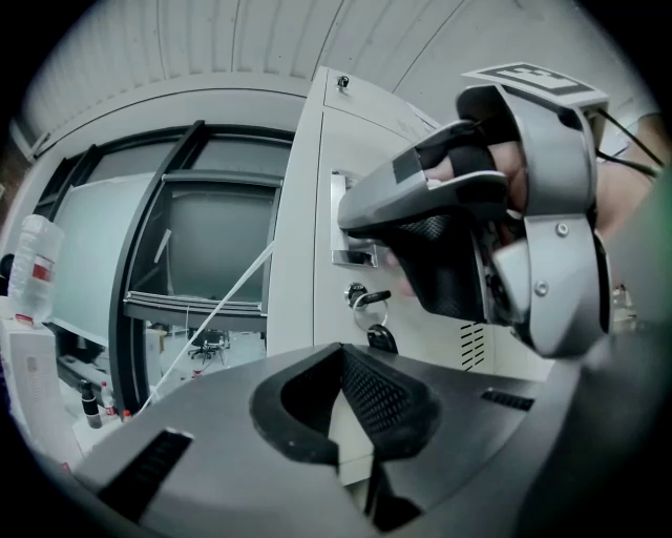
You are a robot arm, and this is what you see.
How far is the key seen at (369, 298) located from pixel (374, 249) in mm?
49
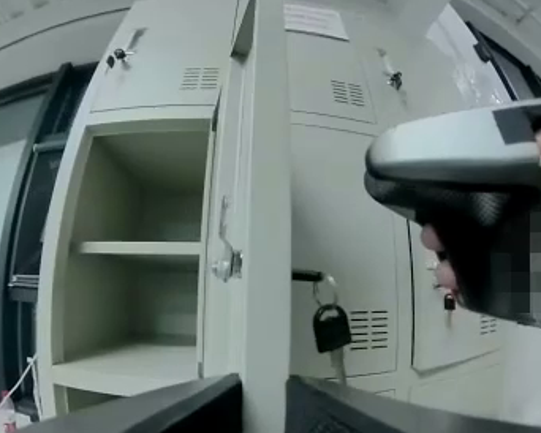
How far is the locker shelves seen at (135, 247) located from pixel (261, 411) in mm?
361
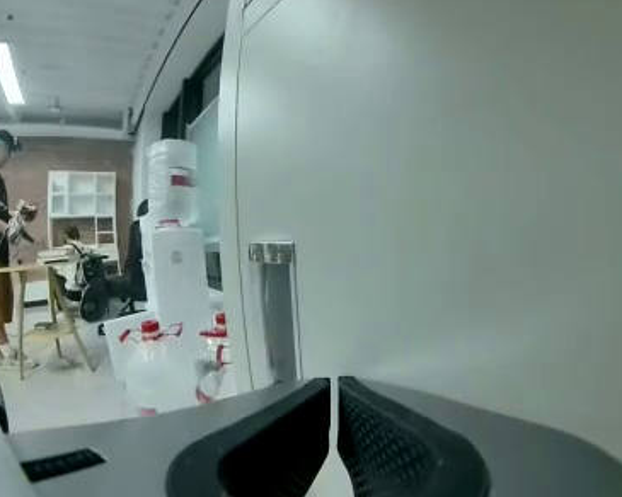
How far is pixel (218, 58) located from pixel (179, 320) in mm?
2305
